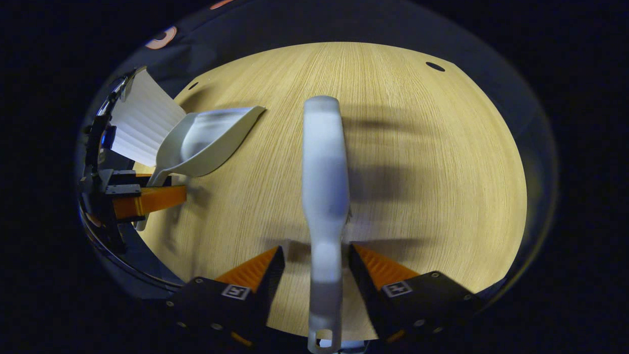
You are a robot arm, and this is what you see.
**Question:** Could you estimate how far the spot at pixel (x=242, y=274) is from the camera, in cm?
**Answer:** 8.7 cm

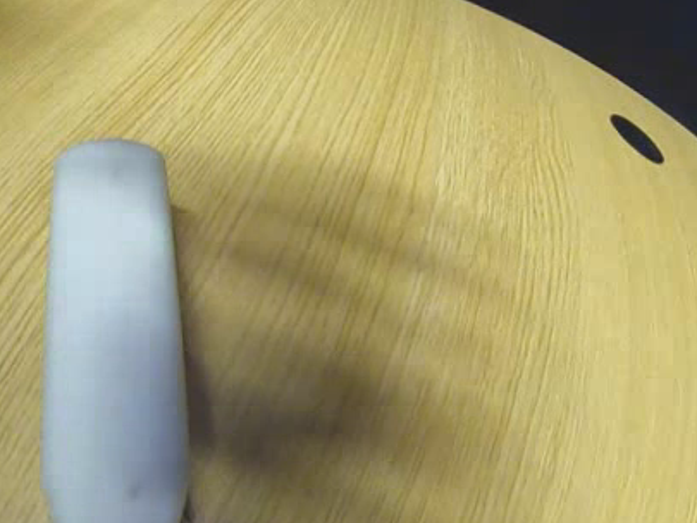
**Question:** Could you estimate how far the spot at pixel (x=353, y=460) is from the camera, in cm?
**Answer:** 16.8 cm

